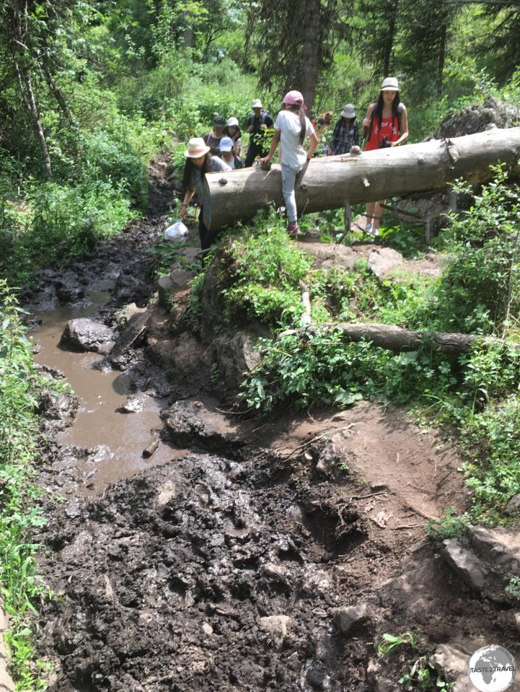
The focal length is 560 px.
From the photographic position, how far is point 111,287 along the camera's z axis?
34.4 ft

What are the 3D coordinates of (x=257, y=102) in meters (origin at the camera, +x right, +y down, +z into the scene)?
(-0.04, -4.62, 10.55)

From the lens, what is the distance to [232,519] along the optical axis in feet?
17.1

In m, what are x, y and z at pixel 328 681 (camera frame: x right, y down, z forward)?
(0.44, 2.18, 3.64)

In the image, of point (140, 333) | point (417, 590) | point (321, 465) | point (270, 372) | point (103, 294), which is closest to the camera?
point (417, 590)

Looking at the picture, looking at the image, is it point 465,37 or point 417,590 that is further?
point 465,37

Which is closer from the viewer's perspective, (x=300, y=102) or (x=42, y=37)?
(x=300, y=102)

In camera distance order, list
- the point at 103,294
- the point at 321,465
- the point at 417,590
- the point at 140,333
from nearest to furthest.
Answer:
the point at 417,590, the point at 321,465, the point at 140,333, the point at 103,294

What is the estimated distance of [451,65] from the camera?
1123 centimetres

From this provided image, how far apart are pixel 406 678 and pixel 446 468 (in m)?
1.76

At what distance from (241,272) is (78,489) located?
3.14 meters

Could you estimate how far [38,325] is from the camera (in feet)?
30.2

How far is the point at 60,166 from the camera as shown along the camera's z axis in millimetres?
12963

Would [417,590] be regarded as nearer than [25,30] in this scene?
Yes

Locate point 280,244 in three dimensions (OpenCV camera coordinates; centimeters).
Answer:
(26, -130, 718)

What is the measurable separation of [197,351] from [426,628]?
193 inches

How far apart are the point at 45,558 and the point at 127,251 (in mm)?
7573

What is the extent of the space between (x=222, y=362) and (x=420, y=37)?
1234 cm

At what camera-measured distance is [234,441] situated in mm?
6085

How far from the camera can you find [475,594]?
11.3ft

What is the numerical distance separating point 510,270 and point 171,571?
13.9ft

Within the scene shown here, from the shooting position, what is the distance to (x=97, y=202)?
12097 millimetres

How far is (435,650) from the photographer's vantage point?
322 centimetres
